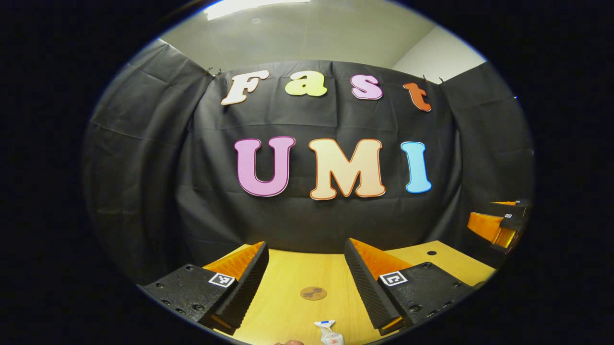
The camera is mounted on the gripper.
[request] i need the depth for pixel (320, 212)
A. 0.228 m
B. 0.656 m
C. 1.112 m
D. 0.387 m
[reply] B
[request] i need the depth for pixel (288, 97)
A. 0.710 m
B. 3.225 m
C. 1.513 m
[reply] A
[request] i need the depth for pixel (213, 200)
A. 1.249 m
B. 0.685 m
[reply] B
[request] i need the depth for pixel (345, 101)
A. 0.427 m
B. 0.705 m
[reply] B
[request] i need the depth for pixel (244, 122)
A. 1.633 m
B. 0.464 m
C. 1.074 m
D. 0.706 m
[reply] D
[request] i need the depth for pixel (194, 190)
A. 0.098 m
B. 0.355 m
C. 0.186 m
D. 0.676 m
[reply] D
